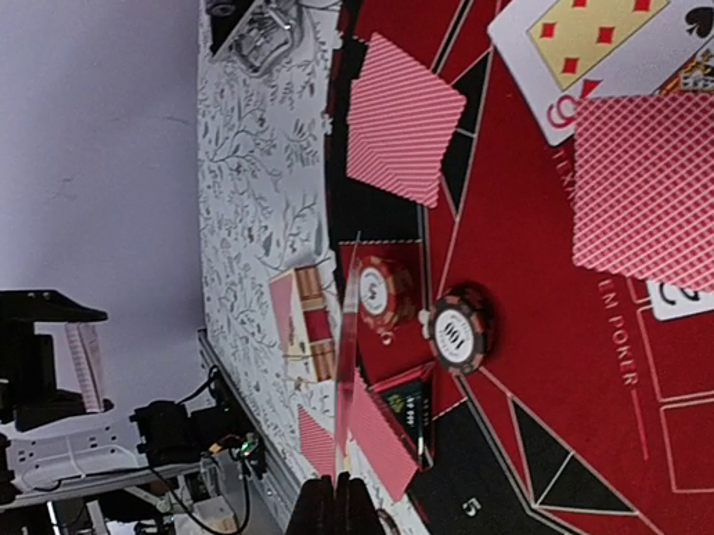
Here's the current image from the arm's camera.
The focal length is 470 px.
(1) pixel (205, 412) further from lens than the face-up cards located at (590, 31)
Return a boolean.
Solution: True
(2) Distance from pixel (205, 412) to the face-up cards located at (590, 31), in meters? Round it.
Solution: approx 0.64 meters
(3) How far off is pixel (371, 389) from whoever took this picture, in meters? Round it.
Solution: Maybe 0.30 meters.
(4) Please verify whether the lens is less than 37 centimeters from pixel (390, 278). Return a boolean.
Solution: True
